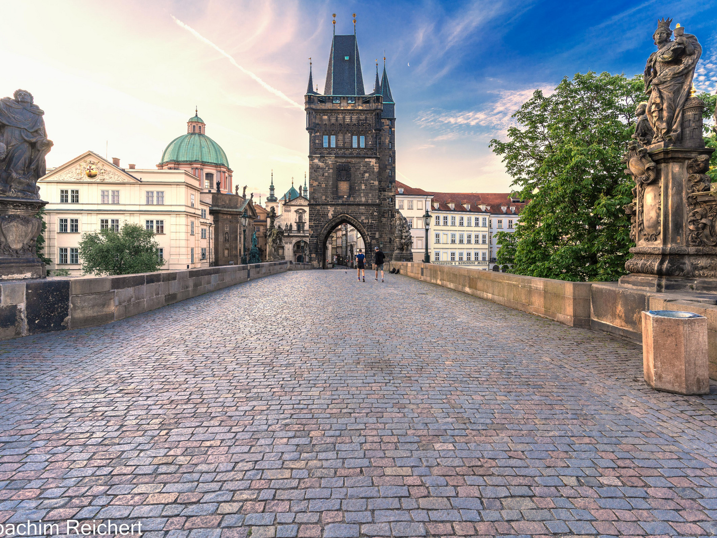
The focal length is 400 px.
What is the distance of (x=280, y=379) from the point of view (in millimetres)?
4073

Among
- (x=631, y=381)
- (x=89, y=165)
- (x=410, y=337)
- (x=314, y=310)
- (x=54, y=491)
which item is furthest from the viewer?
(x=89, y=165)

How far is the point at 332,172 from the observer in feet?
149

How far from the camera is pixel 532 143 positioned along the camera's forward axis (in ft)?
55.6

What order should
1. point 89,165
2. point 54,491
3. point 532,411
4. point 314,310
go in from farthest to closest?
point 89,165, point 314,310, point 532,411, point 54,491

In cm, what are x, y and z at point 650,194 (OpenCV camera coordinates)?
(446, -113, 607)

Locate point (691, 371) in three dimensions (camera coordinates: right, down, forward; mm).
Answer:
(3033, 932, 3612)

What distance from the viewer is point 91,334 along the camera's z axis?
620 cm

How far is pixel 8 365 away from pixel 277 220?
246 ft

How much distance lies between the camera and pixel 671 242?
5.72 metres

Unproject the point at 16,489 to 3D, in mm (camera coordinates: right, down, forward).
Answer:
(-1839, 1190, 2231)

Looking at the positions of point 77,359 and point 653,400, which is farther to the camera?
point 77,359

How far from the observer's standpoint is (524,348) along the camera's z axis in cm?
533

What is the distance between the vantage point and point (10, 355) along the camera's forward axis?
485 centimetres

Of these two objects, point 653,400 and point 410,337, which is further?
point 410,337

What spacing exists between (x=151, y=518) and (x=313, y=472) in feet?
2.74

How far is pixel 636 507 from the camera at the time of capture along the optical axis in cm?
206

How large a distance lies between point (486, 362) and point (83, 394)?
4.06 metres

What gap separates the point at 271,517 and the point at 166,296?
8974 millimetres

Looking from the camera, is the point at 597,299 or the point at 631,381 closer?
the point at 631,381

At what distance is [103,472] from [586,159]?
14018 mm

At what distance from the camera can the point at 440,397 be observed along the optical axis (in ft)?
11.7

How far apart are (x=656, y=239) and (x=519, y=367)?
3.39 m
